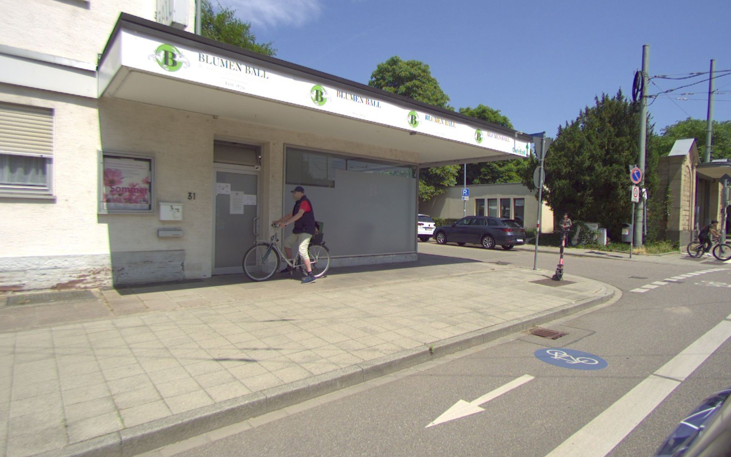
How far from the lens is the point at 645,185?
682 inches

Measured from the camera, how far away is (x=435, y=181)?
30642 mm

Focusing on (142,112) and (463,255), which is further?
(463,255)

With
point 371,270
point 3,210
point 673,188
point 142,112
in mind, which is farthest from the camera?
point 673,188

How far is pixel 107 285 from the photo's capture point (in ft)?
22.2

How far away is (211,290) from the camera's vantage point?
6748 millimetres

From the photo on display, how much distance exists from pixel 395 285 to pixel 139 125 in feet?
17.6

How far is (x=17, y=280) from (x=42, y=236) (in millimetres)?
687

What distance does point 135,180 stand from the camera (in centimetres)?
699

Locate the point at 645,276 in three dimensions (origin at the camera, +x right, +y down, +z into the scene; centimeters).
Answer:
(731, 120, 1049)

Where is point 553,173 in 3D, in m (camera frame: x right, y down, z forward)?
(9.09, -2.59, 19.36)

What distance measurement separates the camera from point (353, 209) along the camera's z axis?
10065 mm

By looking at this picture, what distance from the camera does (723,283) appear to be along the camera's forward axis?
944cm

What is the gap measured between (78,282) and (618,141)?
20292 millimetres

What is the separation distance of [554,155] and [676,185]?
5803 mm

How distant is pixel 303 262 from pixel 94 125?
4.15m

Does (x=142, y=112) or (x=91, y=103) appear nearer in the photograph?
(x=91, y=103)

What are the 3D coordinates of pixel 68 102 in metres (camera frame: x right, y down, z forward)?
(-4.66, -1.91, 6.37)

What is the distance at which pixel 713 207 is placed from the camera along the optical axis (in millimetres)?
23677

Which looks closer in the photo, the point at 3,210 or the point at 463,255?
the point at 3,210

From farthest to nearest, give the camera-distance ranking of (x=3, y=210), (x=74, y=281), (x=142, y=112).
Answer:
(x=142, y=112), (x=74, y=281), (x=3, y=210)

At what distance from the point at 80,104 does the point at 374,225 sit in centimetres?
660

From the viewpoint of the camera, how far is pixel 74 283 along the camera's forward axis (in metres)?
6.48
